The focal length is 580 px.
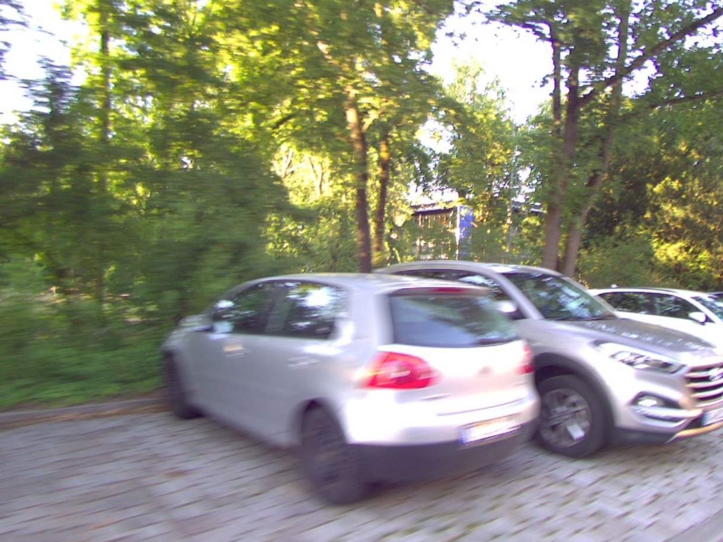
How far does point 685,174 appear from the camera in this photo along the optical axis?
20.6 metres

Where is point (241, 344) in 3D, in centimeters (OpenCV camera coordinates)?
(-96, 57, 471)

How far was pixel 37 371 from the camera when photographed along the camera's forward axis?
20.4ft

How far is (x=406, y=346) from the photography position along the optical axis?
140 inches

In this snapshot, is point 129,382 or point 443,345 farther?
point 129,382

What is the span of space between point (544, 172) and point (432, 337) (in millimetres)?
10267

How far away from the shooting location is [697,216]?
18.2 meters

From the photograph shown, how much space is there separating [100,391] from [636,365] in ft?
16.8

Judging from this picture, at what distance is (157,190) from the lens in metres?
8.00

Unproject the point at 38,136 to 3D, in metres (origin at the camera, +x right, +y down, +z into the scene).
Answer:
(-4.23, -1.69, 7.92)

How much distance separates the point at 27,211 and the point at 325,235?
23.0m

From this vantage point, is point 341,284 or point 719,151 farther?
point 719,151

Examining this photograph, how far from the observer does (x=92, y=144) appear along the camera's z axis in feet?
30.4

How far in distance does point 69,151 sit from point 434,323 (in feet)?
20.3

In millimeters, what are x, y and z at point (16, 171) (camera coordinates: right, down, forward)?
(-4553, -1257, 7976)

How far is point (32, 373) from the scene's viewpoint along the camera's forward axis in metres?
6.16

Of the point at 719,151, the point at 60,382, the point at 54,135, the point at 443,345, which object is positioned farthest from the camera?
the point at 719,151

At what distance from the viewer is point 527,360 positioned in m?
4.24

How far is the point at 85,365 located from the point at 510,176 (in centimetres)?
2714

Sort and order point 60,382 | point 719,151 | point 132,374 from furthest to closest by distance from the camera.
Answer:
point 719,151 > point 132,374 > point 60,382

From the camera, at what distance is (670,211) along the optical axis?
61.7ft

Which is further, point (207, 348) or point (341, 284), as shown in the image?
point (207, 348)

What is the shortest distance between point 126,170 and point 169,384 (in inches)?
213
